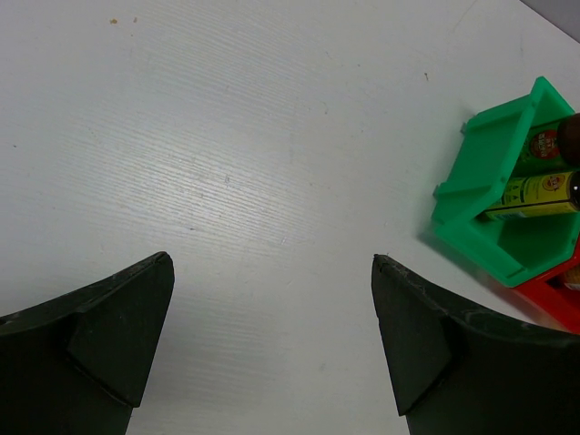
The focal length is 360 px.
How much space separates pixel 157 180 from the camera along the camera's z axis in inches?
11.20

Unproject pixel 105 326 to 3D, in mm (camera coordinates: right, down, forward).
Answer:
(-49, 29, 93)

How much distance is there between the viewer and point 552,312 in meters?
0.41

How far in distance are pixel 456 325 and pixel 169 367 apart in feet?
0.84

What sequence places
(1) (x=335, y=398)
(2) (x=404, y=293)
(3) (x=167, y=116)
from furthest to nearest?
(1) (x=335, y=398) > (3) (x=167, y=116) > (2) (x=404, y=293)

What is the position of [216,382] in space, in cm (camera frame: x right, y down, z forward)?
(-6.0, 13.6, 29.0)

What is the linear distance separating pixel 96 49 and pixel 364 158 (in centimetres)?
25.3

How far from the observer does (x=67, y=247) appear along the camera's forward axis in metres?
0.26

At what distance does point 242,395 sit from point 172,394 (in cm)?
5.8

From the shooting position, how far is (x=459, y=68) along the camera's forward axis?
423mm

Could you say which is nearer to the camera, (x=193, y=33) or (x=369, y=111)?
(x=193, y=33)

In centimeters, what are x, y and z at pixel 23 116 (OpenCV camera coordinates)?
(-19.2, -7.3, 25.2)

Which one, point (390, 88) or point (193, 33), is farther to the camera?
point (390, 88)

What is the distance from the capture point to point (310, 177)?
33.7cm

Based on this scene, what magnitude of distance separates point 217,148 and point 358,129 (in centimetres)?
14.6

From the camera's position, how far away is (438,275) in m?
0.39

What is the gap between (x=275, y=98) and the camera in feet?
1.08

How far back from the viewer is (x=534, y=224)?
0.40 m

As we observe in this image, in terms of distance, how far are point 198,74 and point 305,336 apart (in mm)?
248

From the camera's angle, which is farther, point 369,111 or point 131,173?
point 369,111

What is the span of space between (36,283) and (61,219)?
0.05 metres

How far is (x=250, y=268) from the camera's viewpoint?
308 millimetres

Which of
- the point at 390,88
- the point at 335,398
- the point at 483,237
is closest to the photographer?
the point at 335,398
